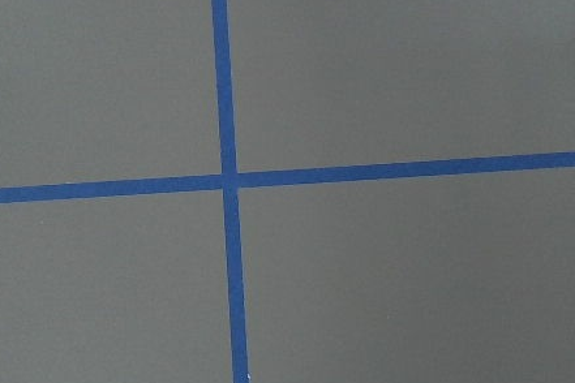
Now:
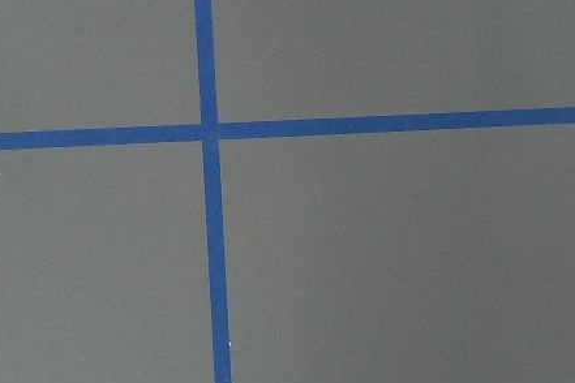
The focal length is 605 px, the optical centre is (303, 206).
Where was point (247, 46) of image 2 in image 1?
[262, 103]
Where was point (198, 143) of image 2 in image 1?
[219, 192]
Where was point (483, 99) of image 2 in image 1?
[479, 147]
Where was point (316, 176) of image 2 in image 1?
[326, 220]
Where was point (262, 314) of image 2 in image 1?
[279, 348]
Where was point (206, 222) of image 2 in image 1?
[227, 263]
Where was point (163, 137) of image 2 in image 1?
[187, 186]
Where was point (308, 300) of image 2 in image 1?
[321, 335]
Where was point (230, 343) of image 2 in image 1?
[249, 376]
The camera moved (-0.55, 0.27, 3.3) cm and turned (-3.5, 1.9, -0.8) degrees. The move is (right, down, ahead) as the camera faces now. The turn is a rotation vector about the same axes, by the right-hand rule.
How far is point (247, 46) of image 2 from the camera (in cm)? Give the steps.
Same point in image 1: (262, 103)
Lens distortion: small
Corrected for the turn = (262, 103) rotated by (3.5, -1.9, 0.8) degrees = (243, 63)
Parallax in y = 63 - 46 = 17 px
Pixels from centre = 63 - 206 = -143 px
Depth = (focal length · move down - pixels from centre · move ahead) / parallax = (605 · 0.27 - (-143) · 3.3) / 17 = (163.35 - (-471.9)) / 17 = 635.25 / 17 = 37.4 cm
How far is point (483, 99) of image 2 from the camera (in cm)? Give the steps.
Same point in image 1: (479, 147)
Lens distortion: small
Corrected for the turn = (479, 147) rotated by (3.5, -1.9, 0.8) degrees = (460, 112)
Parallax in x = 460 - 483 = -23 px
Pixels from centre = 460 - 303 = 157 px
Depth = (focal length · move right - pixels from centre · move ahead) / parallax = (605 · (-0.55) - 157 · 3.3) / (-23) = (-332.75 - 518.1) / (-23) = -850.85 / (-23) = 37.0 cm
